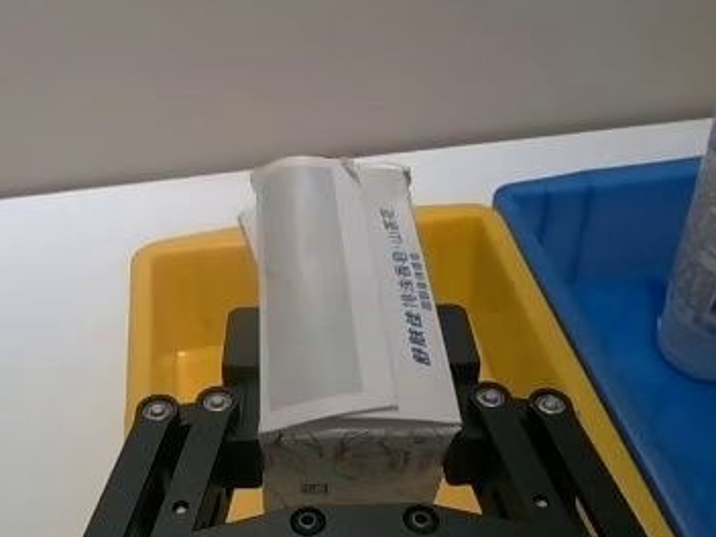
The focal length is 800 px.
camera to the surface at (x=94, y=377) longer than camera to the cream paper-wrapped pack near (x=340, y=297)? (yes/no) Yes
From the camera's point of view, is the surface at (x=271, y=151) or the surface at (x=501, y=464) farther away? surface at (x=271, y=151)
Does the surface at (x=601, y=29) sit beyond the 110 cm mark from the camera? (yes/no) No
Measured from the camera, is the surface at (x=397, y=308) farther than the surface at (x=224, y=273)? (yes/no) No
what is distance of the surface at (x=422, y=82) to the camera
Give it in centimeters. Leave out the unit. 55.3
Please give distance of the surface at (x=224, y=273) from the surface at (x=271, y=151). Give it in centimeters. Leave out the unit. 18.5
